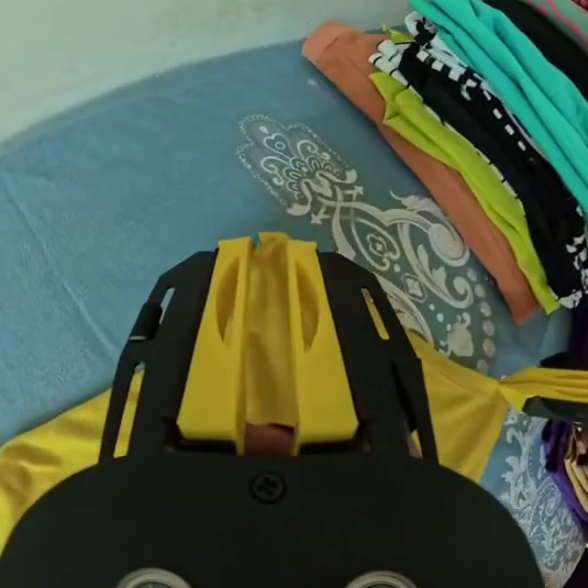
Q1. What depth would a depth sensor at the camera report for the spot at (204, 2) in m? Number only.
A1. 0.301

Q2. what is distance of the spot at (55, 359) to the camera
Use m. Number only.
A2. 0.229

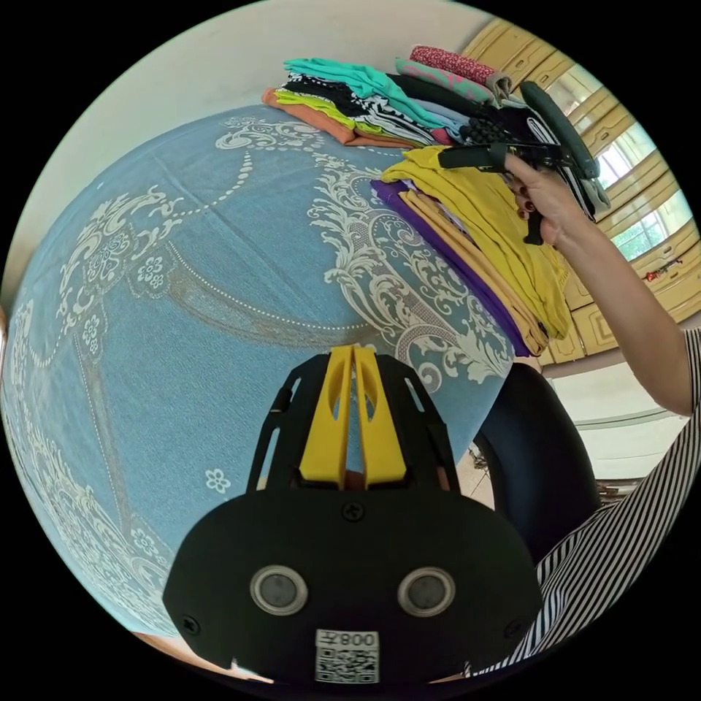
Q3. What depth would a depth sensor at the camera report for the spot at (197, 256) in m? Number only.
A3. 0.214

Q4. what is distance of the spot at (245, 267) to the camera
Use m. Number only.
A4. 0.232

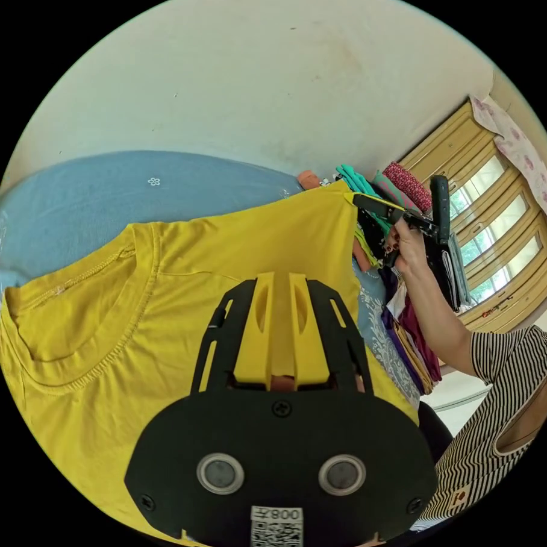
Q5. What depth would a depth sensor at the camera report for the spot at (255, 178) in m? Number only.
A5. 0.579

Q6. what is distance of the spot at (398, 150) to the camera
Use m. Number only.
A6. 1.098

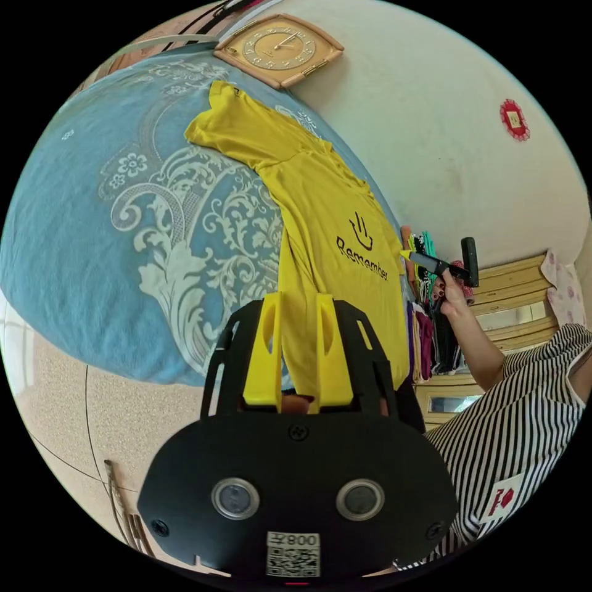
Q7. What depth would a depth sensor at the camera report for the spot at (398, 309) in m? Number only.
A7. 0.772

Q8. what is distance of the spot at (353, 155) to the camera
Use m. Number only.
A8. 0.843

